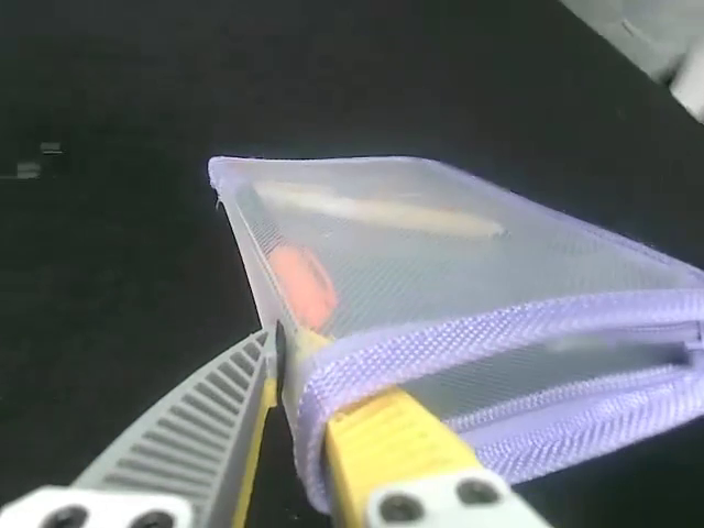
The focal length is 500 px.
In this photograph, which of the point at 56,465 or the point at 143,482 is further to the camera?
the point at 56,465

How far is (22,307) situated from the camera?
260 millimetres

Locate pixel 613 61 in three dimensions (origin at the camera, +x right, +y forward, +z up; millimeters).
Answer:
(183, 335, 131)

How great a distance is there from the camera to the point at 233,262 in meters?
0.28

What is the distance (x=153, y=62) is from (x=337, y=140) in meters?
0.11

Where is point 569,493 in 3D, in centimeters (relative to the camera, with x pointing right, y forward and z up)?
(14.9, 32.7, -15.3)

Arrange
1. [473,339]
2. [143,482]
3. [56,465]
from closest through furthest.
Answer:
[143,482], [473,339], [56,465]

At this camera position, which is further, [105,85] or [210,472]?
[105,85]

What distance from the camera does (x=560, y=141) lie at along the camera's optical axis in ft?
1.07

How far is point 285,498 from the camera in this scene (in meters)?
0.29

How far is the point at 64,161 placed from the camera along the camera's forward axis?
0.26 meters

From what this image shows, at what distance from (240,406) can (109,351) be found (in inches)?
7.73

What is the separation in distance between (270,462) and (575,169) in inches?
10.41

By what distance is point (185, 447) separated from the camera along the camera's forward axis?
89 millimetres

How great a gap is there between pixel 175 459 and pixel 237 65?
0.808 feet

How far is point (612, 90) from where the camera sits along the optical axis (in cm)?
33.5

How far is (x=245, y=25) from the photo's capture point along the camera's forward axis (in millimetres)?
285
